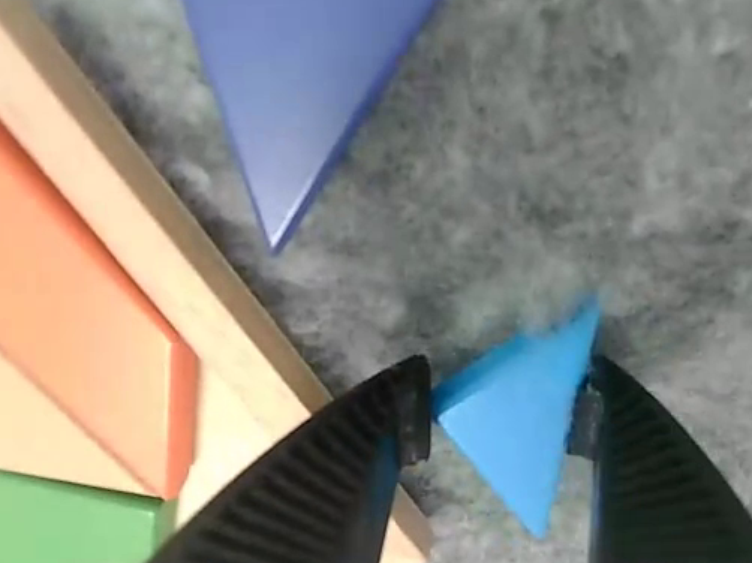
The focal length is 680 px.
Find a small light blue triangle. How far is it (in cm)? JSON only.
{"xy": [520, 406], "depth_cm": 11.3}
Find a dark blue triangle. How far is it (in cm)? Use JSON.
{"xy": [295, 39], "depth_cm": 9.0}
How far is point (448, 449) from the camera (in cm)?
13.0
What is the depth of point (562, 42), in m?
0.097
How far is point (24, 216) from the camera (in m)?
0.103
